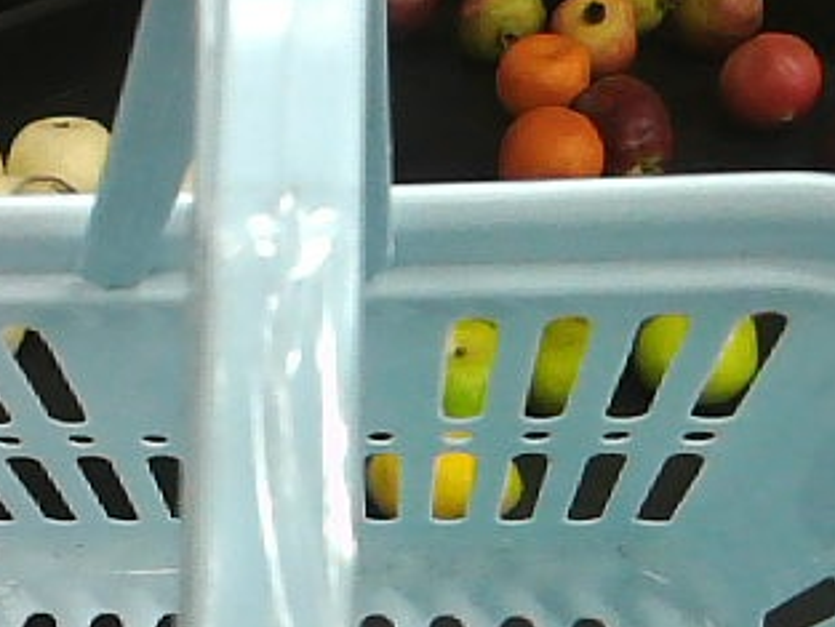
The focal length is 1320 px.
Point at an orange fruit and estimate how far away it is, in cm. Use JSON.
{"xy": [550, 142], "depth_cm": 91.5}
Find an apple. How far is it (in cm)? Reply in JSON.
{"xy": [596, 17], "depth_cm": 114.6}
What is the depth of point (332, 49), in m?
0.108
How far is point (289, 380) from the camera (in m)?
0.101
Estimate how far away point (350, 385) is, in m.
0.101
